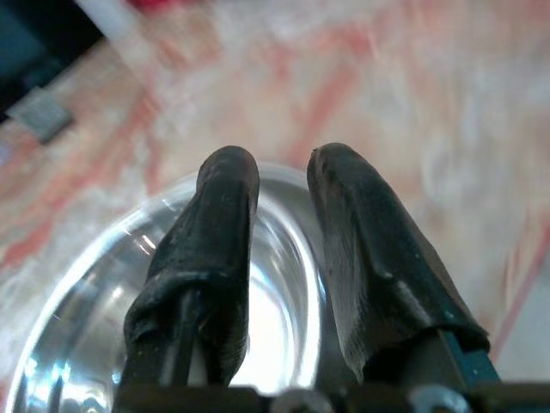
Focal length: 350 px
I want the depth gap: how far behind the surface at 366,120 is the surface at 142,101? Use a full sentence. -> With the surface at 366,120 set to zero depth, the surface at 142,101 sits at 8.1 inches.
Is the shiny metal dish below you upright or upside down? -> It looks upright, with its hollow side facing up.
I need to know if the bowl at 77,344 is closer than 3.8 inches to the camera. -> no
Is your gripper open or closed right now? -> Open
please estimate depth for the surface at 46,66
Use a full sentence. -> The z-distance from the camera to the surface at 46,66 is 36.1 inches.
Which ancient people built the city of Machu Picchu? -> The Inca built Machu Picchu in the 15th century.
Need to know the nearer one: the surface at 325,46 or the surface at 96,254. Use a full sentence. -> Of the surface at 325,46 and the surface at 96,254, the one in front from the camera's view is the surface at 96,254.
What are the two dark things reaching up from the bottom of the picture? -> Your gripper's fingers
